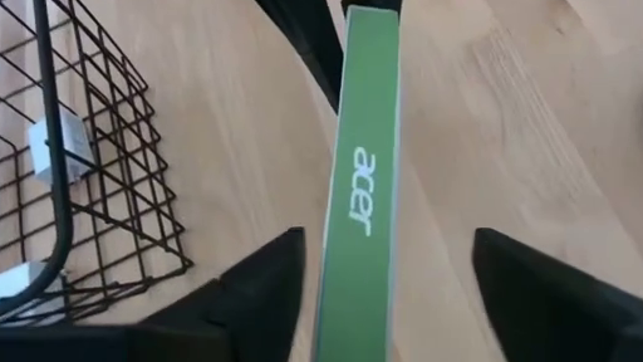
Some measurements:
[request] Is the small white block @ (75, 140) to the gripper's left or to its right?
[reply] To line up with the small white block @ (75, 140), the gripper must shift left.
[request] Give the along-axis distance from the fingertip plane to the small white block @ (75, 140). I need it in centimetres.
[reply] Counting only the direction the gripper points, the small white block @ (75, 140) is ahead of the jaw tips by 19.3 cm.
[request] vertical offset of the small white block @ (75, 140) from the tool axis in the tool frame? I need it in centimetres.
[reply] The up/down move of the end effector in its own frame that lines it up with the small white block @ (75, 140) is 2.5 cm down.
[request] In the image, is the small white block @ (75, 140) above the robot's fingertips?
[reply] Yes.
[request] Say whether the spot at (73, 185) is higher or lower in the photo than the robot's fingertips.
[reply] In the photo, the spot at (73, 185) appears higher than the robot's fingertips.
